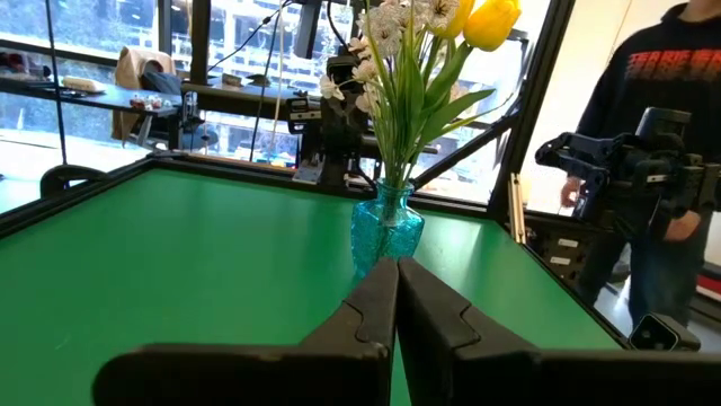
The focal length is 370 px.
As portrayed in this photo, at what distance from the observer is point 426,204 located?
808 mm

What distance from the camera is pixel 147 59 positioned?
3081mm

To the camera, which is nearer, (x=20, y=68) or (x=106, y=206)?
(x=106, y=206)

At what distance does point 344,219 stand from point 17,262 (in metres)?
0.434

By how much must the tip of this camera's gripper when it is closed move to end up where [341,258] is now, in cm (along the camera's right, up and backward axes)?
(-4.1, -5.4, -40.9)

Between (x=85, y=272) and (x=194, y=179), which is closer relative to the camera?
(x=85, y=272)

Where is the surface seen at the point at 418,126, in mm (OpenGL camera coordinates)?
(56, 81, -372)

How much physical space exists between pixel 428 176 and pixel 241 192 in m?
0.389

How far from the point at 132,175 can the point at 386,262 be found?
2.357 ft

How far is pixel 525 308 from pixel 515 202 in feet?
1.057

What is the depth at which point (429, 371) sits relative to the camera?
0.070 metres

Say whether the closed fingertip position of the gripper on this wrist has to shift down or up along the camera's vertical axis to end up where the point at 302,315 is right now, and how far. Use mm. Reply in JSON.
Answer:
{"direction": "down", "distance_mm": 95}

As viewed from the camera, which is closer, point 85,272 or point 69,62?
point 85,272

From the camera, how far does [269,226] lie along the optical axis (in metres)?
0.579

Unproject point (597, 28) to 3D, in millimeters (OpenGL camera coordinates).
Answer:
(2007, 1529, -3099)

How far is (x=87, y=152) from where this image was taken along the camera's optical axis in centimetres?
295.5

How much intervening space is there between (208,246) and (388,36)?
0.344m

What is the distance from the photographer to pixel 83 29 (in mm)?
3245

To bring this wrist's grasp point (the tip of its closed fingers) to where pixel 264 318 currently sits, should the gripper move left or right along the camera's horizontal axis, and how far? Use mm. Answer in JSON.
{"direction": "left", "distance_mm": 111}

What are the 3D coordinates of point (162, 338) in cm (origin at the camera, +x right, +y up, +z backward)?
(-17.7, -11.6, -31.9)

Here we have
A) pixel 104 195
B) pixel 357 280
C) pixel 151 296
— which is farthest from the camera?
pixel 104 195

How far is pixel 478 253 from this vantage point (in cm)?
63.0

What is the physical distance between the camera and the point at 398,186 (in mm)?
424

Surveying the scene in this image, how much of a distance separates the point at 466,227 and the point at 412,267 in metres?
0.681

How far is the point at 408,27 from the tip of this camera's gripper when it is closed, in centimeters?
26.1

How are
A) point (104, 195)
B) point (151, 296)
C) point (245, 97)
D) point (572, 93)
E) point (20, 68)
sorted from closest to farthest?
point (151, 296), point (104, 195), point (245, 97), point (20, 68), point (572, 93)

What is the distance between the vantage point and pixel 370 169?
0.834 m
